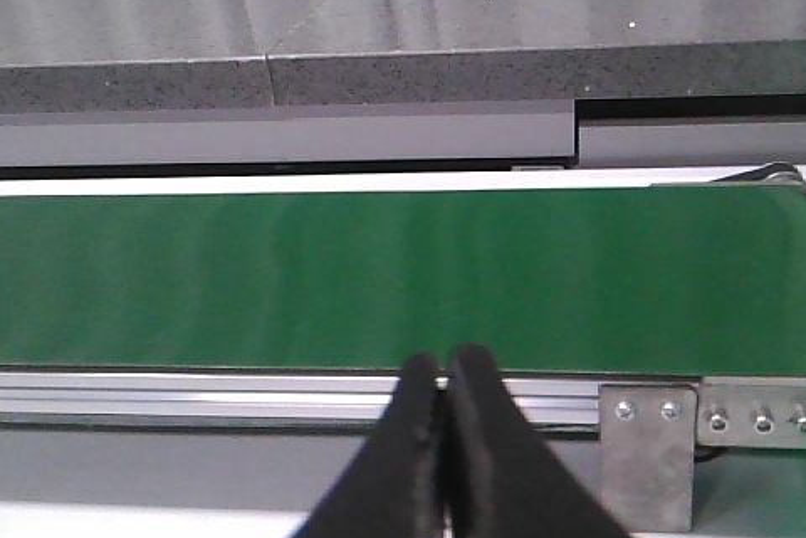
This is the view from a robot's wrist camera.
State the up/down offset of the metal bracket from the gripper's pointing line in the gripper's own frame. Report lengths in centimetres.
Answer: 10.6 centimetres down
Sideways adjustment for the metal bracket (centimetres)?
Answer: 7.0 centimetres right
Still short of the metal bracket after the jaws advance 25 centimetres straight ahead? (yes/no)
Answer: no
